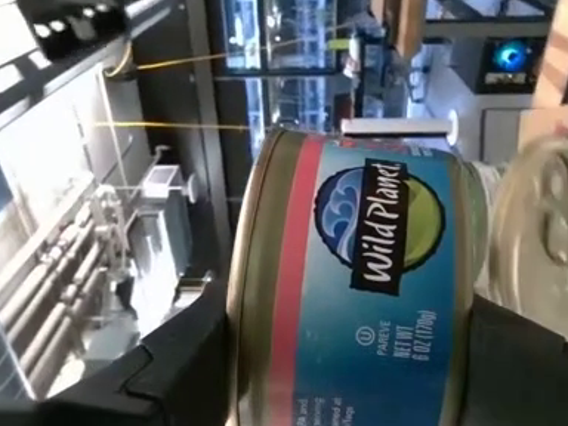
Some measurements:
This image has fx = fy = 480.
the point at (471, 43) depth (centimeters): 209
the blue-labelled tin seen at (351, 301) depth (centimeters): 8
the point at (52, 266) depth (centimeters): 326
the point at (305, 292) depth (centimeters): 8
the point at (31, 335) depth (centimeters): 301
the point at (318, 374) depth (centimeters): 8
